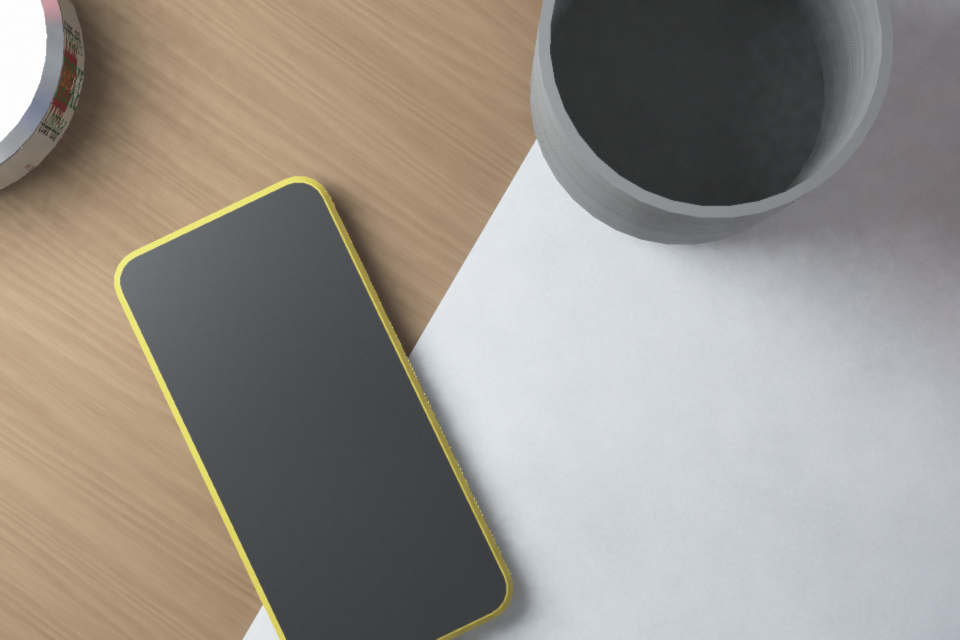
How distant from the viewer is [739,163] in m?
0.531

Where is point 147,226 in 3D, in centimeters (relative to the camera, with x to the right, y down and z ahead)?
(-10.0, -2.8, 53.6)

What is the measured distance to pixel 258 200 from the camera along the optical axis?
20.72 inches

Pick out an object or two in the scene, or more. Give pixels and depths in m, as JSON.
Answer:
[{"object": "phone", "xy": [312, 424], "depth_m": 0.523}]

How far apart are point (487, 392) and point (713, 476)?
7.2 cm

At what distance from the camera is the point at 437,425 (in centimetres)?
52.5

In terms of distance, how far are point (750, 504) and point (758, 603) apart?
0.029 meters

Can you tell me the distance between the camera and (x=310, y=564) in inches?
20.54

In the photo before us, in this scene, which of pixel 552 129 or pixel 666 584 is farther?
pixel 666 584

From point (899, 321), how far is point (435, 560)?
0.511 feet

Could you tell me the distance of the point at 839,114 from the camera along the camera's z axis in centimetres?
50.2

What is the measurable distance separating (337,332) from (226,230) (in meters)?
0.045

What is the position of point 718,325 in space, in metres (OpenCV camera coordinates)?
(0.071, 0.002, 0.533)

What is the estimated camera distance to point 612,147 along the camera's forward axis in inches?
20.91

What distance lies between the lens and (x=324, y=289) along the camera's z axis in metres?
0.525

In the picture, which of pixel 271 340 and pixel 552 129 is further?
pixel 271 340

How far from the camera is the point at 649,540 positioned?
20.87 inches
